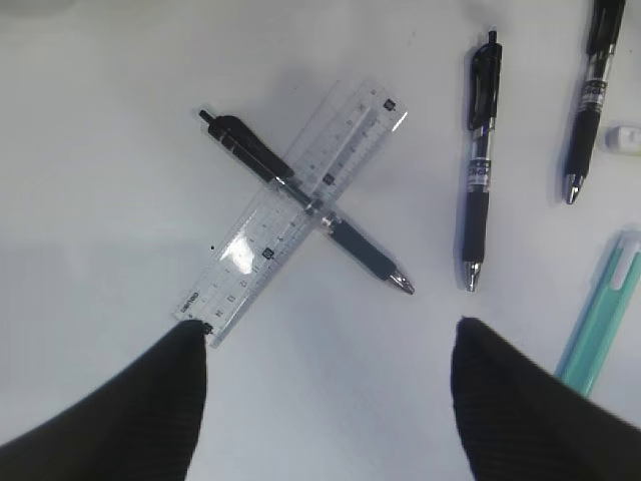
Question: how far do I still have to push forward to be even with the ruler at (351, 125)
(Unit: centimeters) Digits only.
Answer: 16.3

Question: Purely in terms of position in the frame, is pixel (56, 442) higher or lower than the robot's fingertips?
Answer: lower

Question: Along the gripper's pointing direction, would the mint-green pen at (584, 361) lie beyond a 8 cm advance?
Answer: yes

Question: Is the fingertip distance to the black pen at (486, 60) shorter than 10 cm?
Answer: no

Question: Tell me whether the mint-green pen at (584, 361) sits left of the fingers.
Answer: no

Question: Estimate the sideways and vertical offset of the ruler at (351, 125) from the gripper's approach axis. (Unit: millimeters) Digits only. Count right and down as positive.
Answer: [13, -28]

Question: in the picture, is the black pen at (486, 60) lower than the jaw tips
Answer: no

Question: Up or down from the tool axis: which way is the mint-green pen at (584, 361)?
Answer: down

